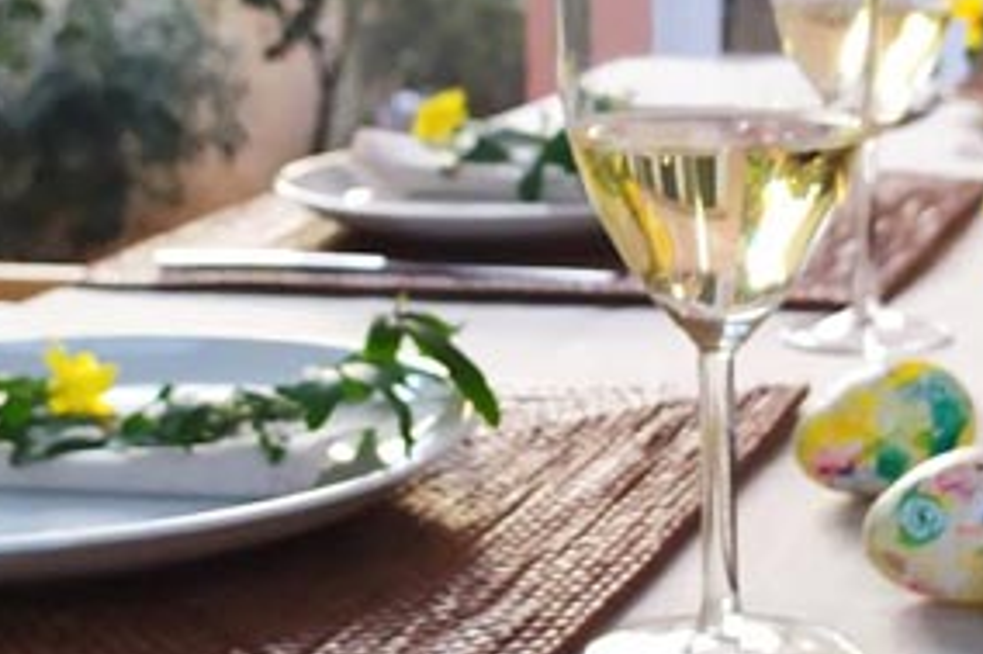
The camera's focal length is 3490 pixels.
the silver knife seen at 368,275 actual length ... 0.22 meters
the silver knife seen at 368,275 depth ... 1.39 meters
